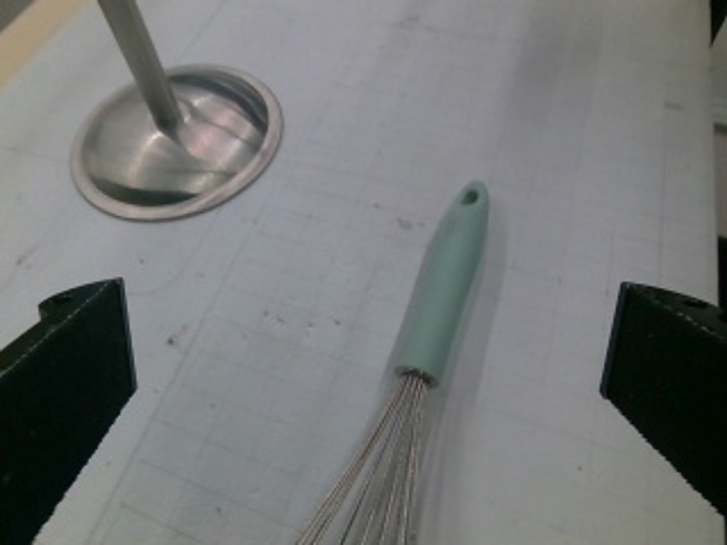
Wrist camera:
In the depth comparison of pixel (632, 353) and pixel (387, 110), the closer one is pixel (632, 353).
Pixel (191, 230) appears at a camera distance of 29.4 cm.
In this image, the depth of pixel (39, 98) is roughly 36.0 cm.
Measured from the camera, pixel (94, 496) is 21.8 cm away.
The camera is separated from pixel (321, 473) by 22.4 cm.
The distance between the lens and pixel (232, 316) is 26.4 cm.
